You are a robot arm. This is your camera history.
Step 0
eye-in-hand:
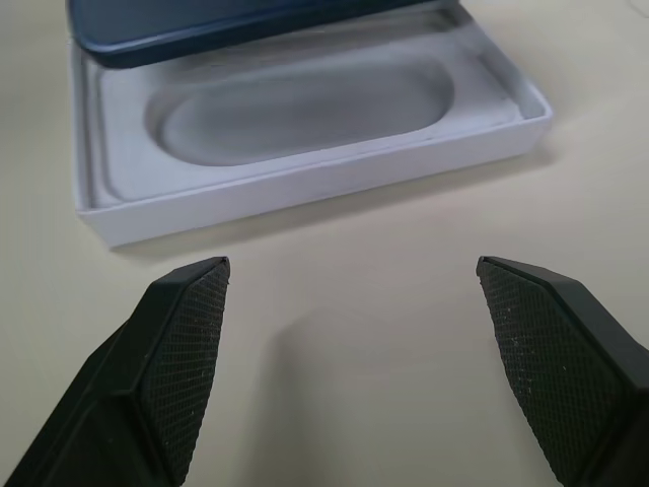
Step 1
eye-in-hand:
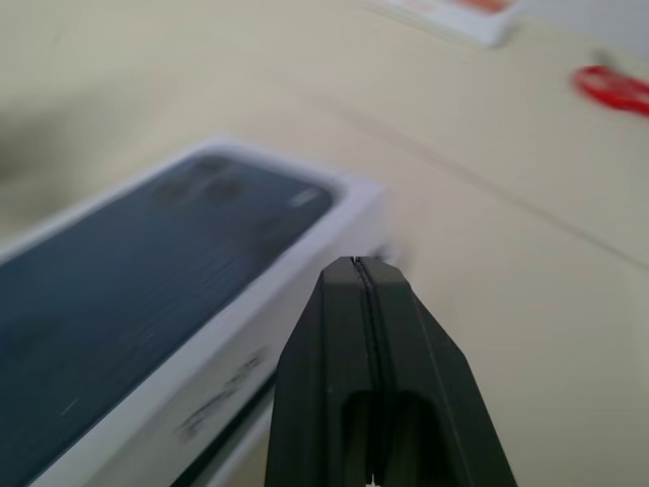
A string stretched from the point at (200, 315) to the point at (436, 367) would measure 6.5 centimeters.
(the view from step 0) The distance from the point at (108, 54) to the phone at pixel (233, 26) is 3.7 centimeters.
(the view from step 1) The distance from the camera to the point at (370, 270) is 8.3 centimeters.
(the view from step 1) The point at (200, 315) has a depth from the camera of 10.5 centimeters.
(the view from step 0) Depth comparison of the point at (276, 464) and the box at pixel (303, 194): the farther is the box at pixel (303, 194).
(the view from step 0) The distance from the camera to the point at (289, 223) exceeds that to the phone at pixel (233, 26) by 3.6 centimeters.
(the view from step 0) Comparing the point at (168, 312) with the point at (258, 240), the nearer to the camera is the point at (168, 312).
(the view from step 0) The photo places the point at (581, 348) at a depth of 6.3 centimeters.
